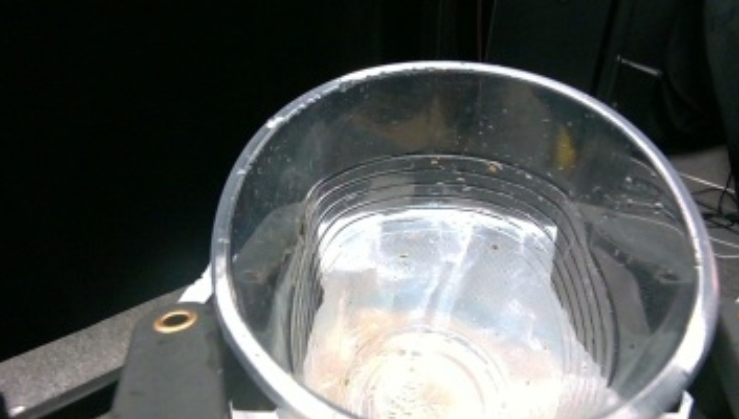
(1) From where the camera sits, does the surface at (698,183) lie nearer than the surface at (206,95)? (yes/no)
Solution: no
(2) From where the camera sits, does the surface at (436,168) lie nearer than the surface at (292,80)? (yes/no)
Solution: yes
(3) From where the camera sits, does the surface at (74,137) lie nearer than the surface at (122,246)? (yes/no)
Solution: yes
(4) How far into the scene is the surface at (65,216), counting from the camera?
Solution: roughly 97.8 cm
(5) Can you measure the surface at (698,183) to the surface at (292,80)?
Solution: roughly 189.9 cm
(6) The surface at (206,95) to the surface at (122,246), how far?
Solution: roughly 39.7 cm
